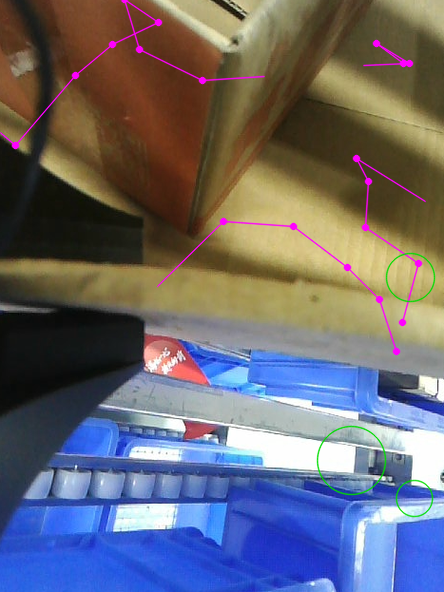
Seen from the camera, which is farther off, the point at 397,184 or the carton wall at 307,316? point at 397,184
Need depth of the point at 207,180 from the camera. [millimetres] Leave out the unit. 208
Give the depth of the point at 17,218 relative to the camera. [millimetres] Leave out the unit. 71
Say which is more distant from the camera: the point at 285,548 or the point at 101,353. point at 285,548
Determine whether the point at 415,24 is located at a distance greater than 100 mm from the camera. yes
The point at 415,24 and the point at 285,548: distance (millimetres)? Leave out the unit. 457
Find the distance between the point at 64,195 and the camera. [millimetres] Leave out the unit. 82
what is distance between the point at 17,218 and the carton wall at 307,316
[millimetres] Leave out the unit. 45
